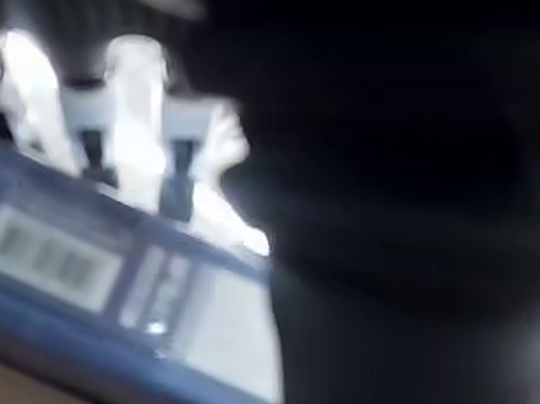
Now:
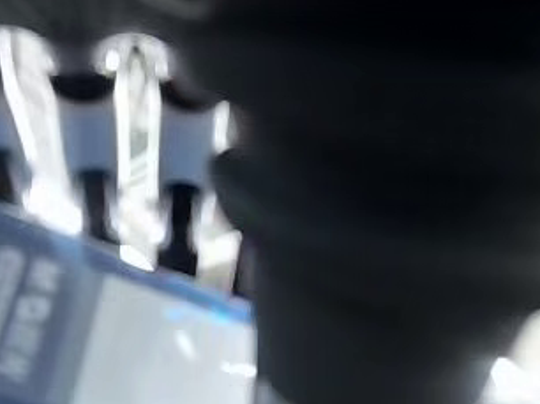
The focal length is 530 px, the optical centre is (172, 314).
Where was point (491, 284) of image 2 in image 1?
on the gripper
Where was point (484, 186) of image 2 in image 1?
on the gripper
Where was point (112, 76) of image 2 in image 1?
on the gripper
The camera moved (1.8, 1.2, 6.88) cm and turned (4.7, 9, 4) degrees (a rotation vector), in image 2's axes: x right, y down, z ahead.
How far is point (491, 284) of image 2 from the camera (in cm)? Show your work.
Match in image 1: it moves with the camera, so can't triangulate
Depth ≈ 5.6 cm
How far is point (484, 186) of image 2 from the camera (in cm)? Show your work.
Match in image 1: it moves with the camera, so can't triangulate
Depth ≈ 5.1 cm
